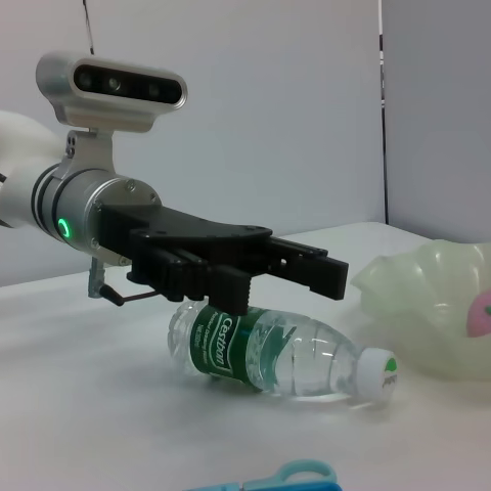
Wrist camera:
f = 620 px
With the gripper opened to 1 centimeter, will the white cap near (376, 363) fit between the fingers? (yes/no)
no
With the gripper opened to 11 centimeters, will the bottle near (286, 353) fit between the fingers? (yes/no)
yes
Estimate depth: the fruit plate near (454, 307).
56.5 centimeters
